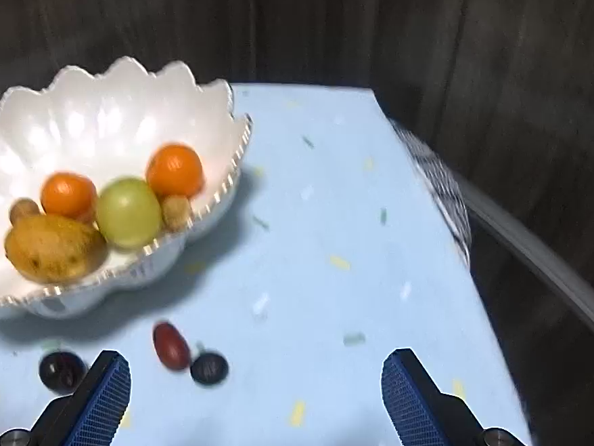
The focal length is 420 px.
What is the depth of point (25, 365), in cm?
23.3
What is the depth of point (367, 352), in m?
0.235
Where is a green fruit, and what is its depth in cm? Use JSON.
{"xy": [126, 212], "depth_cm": 26.2}
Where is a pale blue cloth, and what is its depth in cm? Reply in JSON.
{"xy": [333, 264], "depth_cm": 28.3}
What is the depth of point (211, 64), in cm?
65.0
